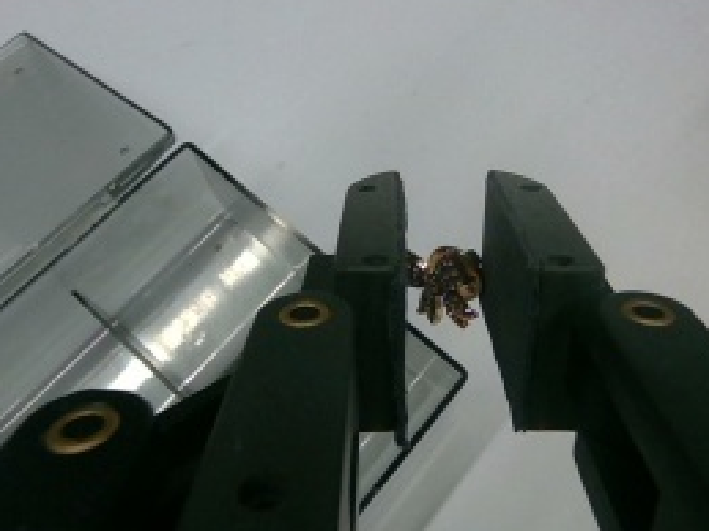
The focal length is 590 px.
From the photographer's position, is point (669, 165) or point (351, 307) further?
point (669, 165)

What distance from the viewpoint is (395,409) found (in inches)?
3.53

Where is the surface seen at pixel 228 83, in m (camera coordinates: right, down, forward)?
(-0.056, -0.082, 0.267)

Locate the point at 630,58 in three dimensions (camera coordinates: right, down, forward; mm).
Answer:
(131, -98, 268)

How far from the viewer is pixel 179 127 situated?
0.259 m

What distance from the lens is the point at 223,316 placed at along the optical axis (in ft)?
0.744

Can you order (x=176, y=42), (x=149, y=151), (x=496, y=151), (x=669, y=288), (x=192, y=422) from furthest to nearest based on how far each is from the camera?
(x=176, y=42) > (x=496, y=151) > (x=669, y=288) > (x=149, y=151) > (x=192, y=422)

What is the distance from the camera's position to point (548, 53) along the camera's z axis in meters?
0.270

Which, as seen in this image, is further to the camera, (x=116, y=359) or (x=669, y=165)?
(x=669, y=165)

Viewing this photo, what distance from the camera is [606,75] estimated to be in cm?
26.5

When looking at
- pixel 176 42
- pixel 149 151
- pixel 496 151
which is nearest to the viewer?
pixel 149 151

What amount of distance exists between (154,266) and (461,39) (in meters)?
0.171

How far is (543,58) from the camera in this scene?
269 mm

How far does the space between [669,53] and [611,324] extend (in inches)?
10.02

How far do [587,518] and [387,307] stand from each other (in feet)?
0.519

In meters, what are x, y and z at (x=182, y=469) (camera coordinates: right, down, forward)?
(-0.019, 0.023, 0.069)

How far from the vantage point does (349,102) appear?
10.33 inches

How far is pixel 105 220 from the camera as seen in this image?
0.648ft

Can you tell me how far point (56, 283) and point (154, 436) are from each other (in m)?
0.156

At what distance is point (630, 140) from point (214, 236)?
7.20 inches

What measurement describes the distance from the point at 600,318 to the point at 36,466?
0.064 meters

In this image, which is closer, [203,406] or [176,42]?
[203,406]

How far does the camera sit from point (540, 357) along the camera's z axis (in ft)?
0.273
